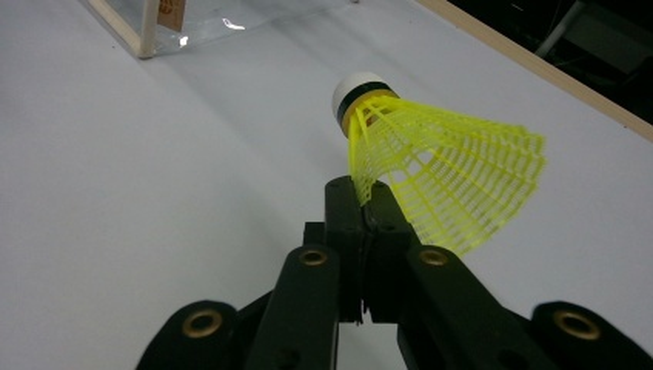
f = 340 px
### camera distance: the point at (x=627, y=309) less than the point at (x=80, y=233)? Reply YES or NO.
NO.

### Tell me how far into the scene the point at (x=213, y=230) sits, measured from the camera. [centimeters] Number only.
18.9

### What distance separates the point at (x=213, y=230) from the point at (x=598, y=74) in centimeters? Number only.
195.0

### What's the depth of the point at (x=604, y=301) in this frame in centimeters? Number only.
20.8

